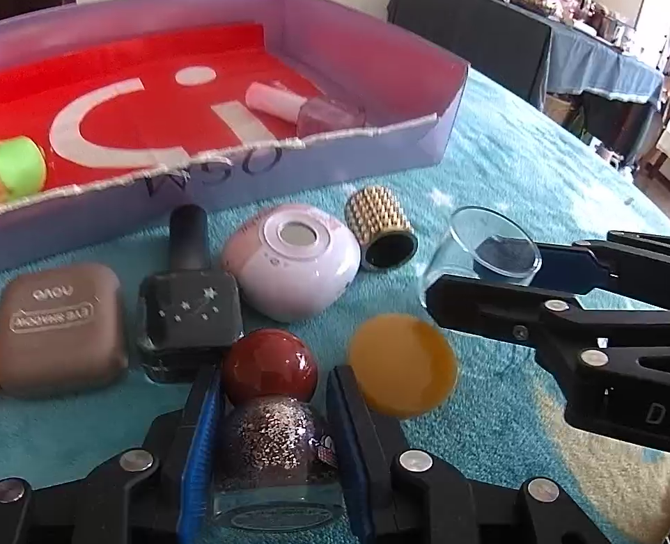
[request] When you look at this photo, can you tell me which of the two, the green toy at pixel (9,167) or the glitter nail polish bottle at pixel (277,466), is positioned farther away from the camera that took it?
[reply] I'd go with the green toy.
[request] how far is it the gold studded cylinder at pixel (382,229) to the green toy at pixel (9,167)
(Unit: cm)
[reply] 15.9 centimetres
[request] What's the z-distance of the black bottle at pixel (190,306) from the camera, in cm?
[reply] The camera is 12.8 centimetres from the black bottle at pixel (190,306).
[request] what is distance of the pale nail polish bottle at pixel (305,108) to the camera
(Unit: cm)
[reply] Maybe 23.8 centimetres.
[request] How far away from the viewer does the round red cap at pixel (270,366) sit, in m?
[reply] Around 0.106 metres.
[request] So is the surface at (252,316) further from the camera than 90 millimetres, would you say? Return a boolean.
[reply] true
